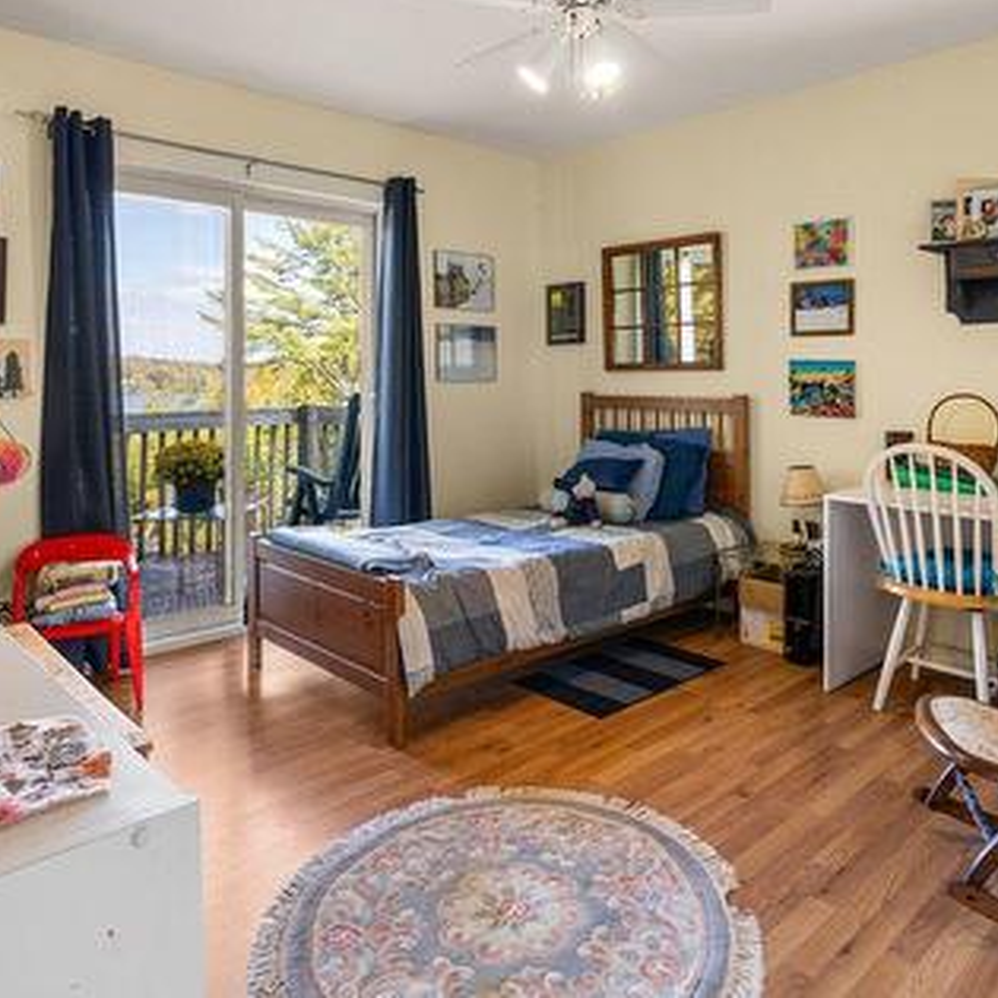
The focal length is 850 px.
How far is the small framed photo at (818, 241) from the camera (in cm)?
388.1
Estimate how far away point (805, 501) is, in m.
3.768
